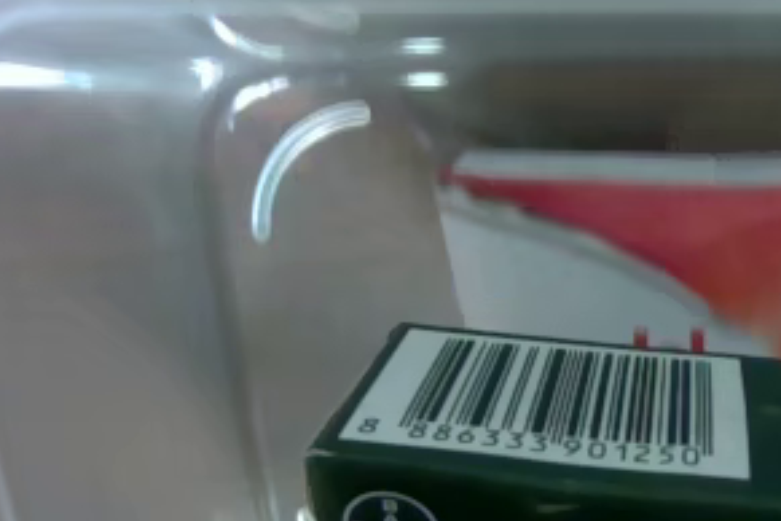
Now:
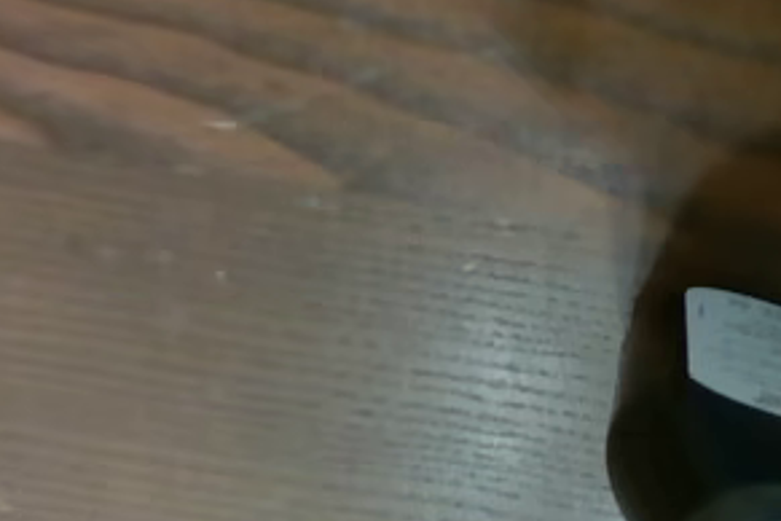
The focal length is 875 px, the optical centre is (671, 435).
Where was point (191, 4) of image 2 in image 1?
out of view
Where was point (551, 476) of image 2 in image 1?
out of view
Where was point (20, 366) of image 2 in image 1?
out of view
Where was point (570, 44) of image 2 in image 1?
out of view
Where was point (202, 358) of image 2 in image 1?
out of view
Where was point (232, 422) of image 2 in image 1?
out of view
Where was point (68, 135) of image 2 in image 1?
out of view
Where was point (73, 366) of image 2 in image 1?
out of view
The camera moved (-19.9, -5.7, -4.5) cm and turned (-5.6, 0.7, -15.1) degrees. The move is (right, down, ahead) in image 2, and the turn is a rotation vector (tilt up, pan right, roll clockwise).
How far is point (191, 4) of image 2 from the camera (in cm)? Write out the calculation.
Match in image 1: out of view, so can't triangulate
Depth: about 16.6 cm
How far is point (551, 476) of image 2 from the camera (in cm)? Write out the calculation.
Match in image 1: out of view, so can't triangulate
Depth: about 21.1 cm
